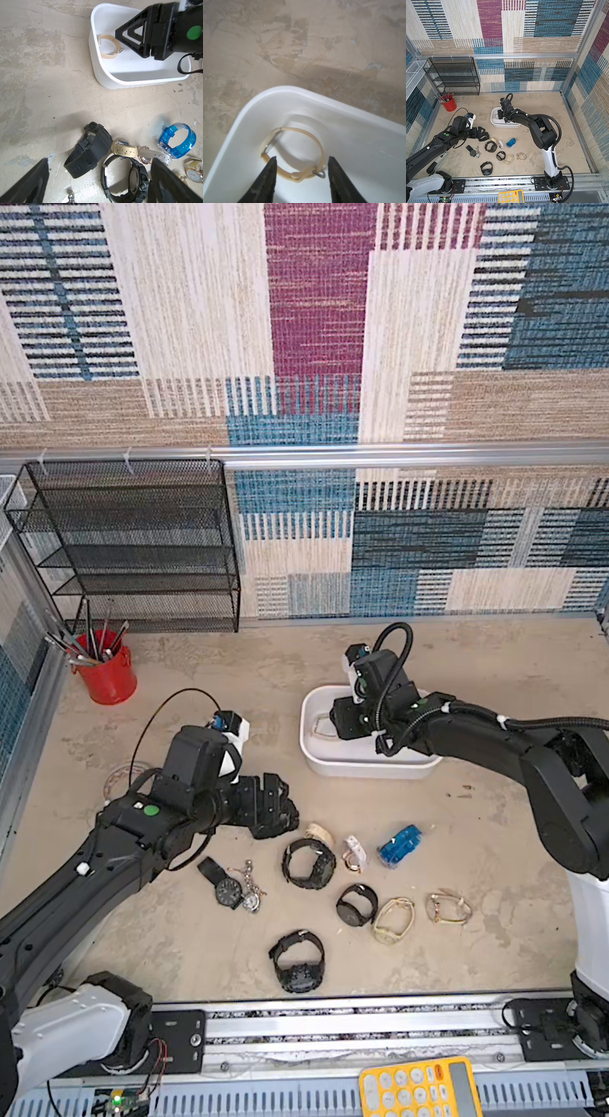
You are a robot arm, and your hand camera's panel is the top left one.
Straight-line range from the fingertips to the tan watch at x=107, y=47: 24.9 centimetres.
